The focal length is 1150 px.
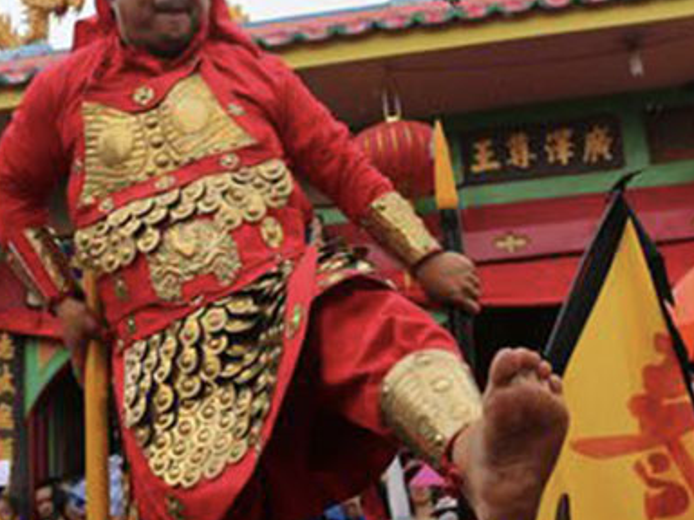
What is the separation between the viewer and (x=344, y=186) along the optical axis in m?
2.83

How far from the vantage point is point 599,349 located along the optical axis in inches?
116

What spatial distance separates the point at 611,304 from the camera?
2.99 meters

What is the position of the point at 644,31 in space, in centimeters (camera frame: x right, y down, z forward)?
(178, -137, 704)

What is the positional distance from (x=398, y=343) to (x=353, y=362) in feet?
0.33

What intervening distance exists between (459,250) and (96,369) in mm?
986

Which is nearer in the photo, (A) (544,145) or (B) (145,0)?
(B) (145,0)

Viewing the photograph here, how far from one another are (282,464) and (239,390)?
246 millimetres

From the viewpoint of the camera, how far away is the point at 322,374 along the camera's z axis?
226 centimetres

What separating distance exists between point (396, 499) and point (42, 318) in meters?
3.50

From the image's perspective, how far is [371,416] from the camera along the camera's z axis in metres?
2.15

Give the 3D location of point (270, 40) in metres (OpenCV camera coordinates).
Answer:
(-0.46, -1.31, 6.85)

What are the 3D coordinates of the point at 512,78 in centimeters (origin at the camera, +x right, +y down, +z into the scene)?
(107, -118, 753)

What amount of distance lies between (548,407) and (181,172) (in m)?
1.29

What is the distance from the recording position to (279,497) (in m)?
2.54

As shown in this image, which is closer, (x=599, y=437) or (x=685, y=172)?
(x=599, y=437)

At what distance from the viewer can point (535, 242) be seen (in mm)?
7711

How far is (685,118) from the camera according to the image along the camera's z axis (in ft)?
26.0

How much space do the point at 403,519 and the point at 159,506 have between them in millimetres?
2108

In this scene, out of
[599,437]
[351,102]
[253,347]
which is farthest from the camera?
[351,102]

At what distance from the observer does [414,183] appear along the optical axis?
700 centimetres

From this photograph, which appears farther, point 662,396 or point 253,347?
point 662,396

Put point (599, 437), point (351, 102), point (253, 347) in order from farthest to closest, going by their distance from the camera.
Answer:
point (351, 102) → point (599, 437) → point (253, 347)
